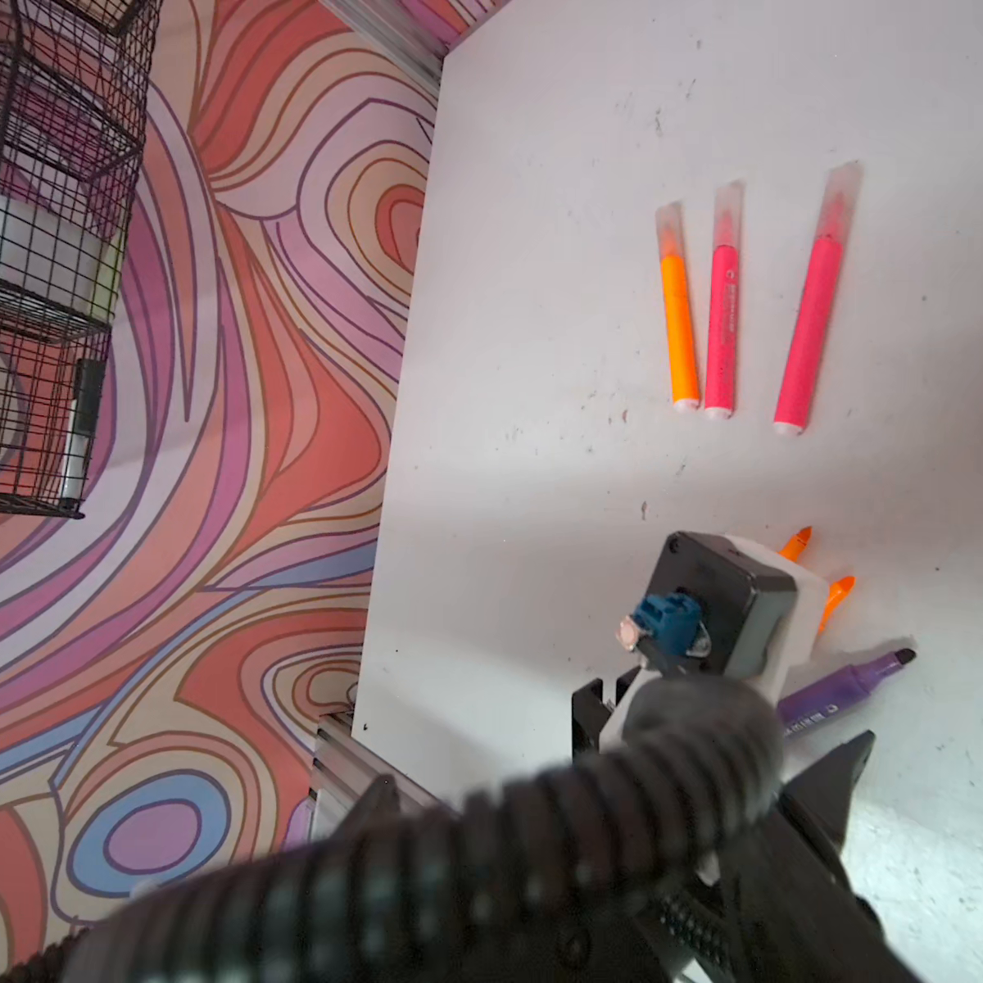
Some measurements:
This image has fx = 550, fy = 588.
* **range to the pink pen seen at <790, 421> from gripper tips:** 252 millimetres
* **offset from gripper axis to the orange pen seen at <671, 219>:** 77 millimetres right; 75 millimetres up
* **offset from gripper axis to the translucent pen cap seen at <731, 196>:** 109 millimetres right; 88 millimetres up
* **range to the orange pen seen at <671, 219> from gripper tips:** 367 millimetres
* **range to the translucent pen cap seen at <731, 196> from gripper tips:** 357 millimetres
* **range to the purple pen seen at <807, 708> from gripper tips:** 214 millimetres
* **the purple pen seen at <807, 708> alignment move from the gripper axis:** 121 millimetres right; 118 millimetres down
